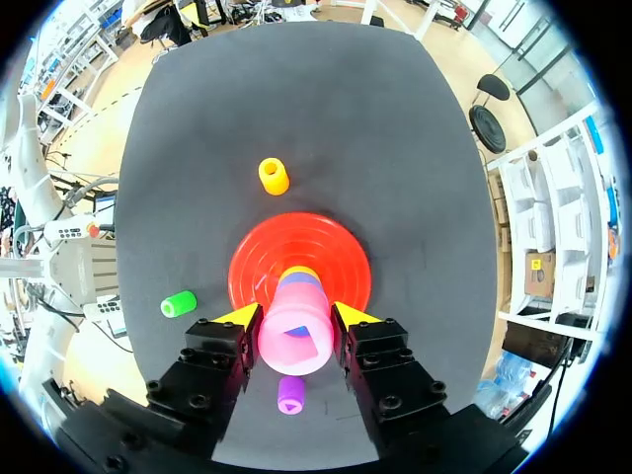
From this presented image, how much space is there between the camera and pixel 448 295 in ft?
0.800

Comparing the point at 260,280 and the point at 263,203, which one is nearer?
the point at 260,280

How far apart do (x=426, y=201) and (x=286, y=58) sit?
0.341 meters

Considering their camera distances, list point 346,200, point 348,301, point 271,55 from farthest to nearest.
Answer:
1. point 271,55
2. point 346,200
3. point 348,301

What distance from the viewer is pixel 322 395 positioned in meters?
0.233

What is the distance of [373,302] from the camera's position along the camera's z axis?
0.807 feet

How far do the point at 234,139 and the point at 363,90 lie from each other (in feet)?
0.724

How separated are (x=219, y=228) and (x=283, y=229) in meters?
0.090

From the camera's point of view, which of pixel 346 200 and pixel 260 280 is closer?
pixel 260 280

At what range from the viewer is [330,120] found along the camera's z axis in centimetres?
26.9

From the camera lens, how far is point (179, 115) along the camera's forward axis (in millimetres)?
275

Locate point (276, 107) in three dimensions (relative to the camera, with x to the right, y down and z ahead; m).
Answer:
(-0.042, -0.186, 0.272)

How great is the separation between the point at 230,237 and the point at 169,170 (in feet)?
0.506

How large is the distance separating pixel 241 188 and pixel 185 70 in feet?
1.081

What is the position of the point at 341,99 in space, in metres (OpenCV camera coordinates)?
(0.057, -0.203, 0.273)

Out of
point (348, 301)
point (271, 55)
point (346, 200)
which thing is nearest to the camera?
point (348, 301)

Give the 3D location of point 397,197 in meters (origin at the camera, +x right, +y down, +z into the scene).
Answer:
(0.125, -0.044, 0.258)

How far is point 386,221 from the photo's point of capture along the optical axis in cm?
25.5

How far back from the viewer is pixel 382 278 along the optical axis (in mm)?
249

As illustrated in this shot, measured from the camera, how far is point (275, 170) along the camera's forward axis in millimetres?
220

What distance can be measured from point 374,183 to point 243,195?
172 mm

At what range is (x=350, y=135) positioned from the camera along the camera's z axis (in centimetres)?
26.7
